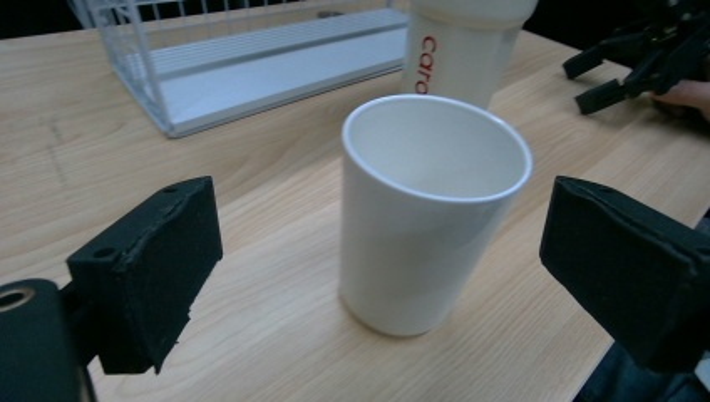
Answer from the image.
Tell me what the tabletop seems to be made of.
Light wood or wood laminate
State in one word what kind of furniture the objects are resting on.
Table
how far between the white cup at (429, 215) and point (332, 324)
3.9 in
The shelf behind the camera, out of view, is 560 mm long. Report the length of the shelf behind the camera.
The shelf behind the camera is 560 mm long.
Point (513, 104) and point (56, 258): distance?
16.6 in
How much more distant than point (585, 382) is point (627, 143)?
6.6 in
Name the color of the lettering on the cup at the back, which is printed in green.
It's red, not green.
Does the gap between the lens and the white cup at (429, 215) exceed 2 in?
yes
